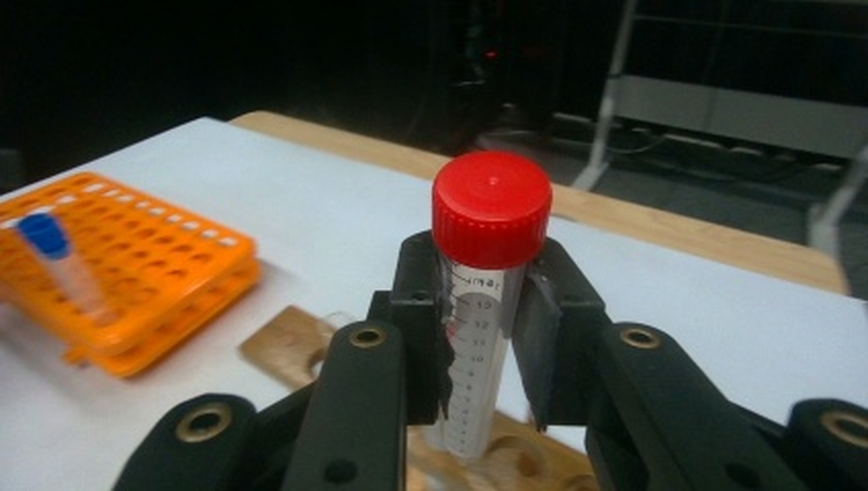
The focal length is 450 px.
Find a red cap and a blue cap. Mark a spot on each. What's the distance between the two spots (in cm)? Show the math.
Red cap: at (492, 189), depth: about 6.8 cm
Blue cap: at (39, 230), depth: about 22.9 cm
Difference in the image plane: about 21.3 cm
Depth difference = 22.9 - 6.8 = 16.1 cm
Straight-line distance = sqrt(difference in the image plane^2 + depth difference^2) = sqrt(21.3^2 + 16.1^2) = 26.7 cm
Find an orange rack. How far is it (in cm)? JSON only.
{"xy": [172, 264], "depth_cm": 32.2}
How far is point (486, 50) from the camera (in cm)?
204.7
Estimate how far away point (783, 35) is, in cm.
147.5
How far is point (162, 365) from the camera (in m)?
0.31
